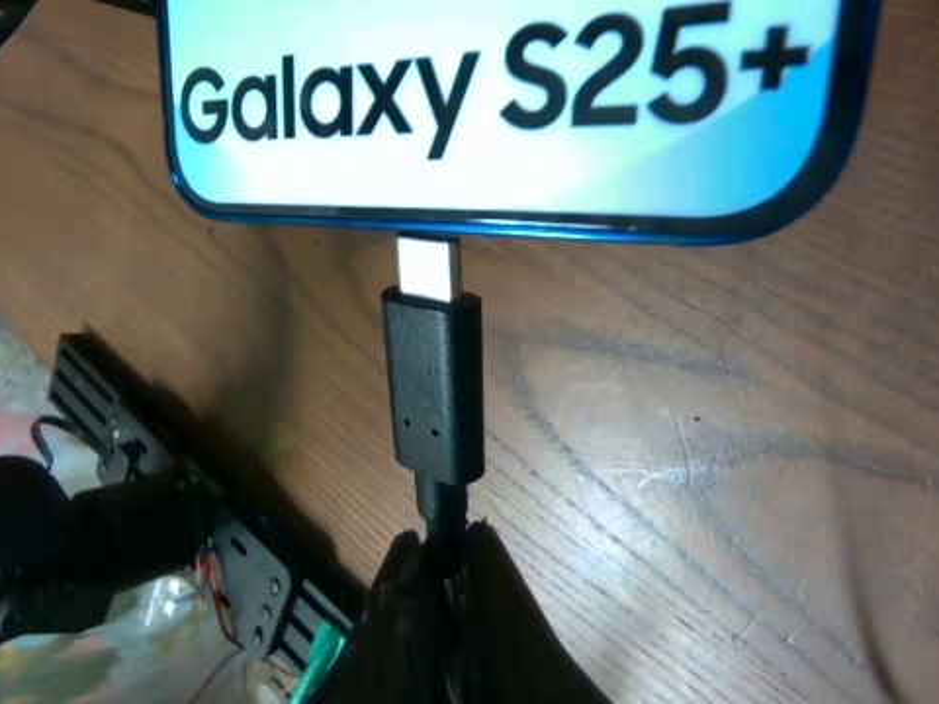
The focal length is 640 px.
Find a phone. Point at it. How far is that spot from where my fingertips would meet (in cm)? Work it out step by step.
Where the fingertips would meet: at (427, 582), depth ≈ 9.5 cm
Phone: at (619, 120), depth ≈ 5.4 cm
Forward = object depth − fingertip depth = 5.4 − 9.5 = -4.1 cm
Right of the fingertips ≈ 1.7 cm
Down from the fingertips ≈ -5.5 cm
Straight-line distance = √(forward² + right² + down²) = √((-4.1)² + 1.7² + (-5.5)²) = 7.1 cm
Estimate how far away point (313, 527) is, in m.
0.378
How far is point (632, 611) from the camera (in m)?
0.268
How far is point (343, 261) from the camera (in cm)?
35.3
